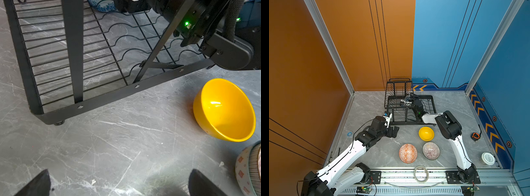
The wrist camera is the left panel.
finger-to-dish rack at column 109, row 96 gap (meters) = 0.142
